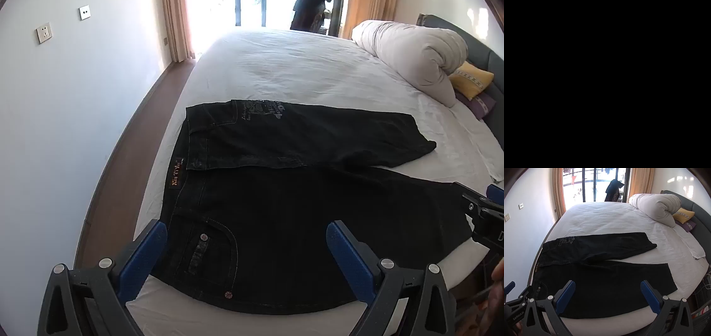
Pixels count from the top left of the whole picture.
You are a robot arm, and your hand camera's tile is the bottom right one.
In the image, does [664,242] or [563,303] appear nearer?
[563,303]

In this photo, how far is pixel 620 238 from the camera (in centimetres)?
46.9

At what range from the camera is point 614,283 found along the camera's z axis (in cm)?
28.8

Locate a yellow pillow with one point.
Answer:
(683, 214)

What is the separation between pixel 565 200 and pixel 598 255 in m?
2.273

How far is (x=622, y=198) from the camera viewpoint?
6.681ft

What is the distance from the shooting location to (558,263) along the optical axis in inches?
11.98

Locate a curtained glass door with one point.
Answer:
[594,185]

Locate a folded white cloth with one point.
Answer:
(691, 245)

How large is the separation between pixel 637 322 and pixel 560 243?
501 millimetres

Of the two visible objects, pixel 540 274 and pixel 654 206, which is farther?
pixel 654 206

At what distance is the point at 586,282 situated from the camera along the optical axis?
279 millimetres

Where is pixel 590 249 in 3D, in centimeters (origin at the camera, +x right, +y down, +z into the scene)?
(-8.2, -4.0, 38.2)

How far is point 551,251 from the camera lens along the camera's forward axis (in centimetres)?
34.0

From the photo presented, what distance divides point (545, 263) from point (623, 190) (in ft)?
9.057

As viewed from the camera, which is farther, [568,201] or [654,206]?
[568,201]

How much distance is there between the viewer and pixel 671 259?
39.9 centimetres

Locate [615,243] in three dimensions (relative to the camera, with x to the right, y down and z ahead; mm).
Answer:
(47, -74, 428)

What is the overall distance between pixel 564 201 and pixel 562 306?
239.5 centimetres

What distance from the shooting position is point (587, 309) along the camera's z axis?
8.50 inches

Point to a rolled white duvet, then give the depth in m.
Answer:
(656, 209), 0.689 m
